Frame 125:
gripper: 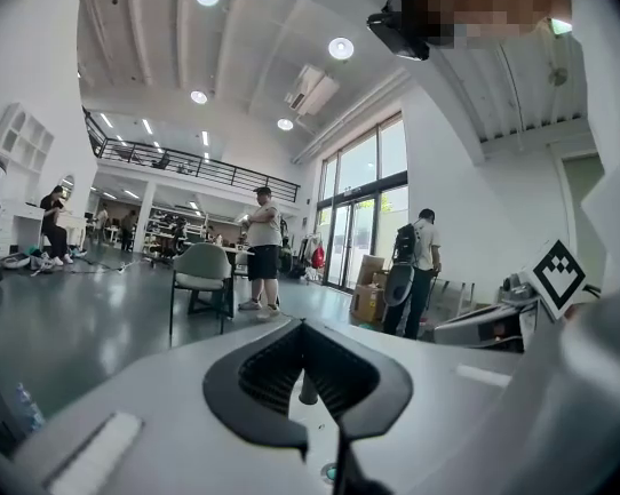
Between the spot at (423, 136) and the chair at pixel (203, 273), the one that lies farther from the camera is the spot at (423, 136).
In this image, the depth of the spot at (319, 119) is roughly 5.2 m.
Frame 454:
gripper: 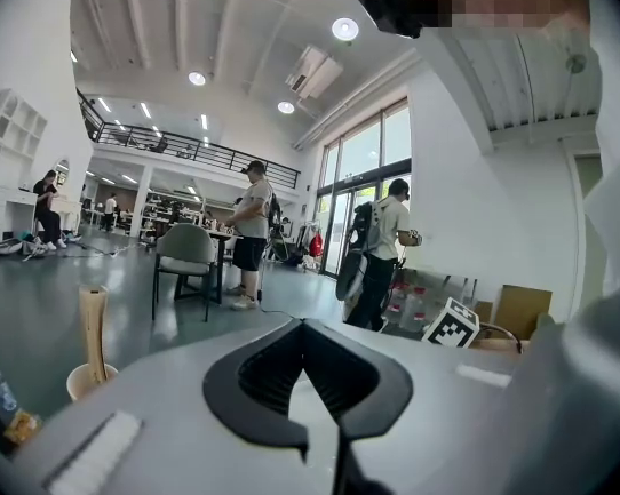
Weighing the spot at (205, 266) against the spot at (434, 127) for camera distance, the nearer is the spot at (205, 266).
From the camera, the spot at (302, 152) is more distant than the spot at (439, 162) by 4.4 m.
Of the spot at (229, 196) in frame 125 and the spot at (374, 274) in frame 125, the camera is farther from the spot at (229, 196) in frame 125.
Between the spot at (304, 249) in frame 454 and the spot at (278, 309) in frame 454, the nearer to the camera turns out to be the spot at (278, 309) in frame 454.
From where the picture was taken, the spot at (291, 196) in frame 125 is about 6.8 m away.
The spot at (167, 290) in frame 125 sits 2.0 m from the camera.
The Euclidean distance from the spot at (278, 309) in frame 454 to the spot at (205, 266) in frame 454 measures 1.0 m.
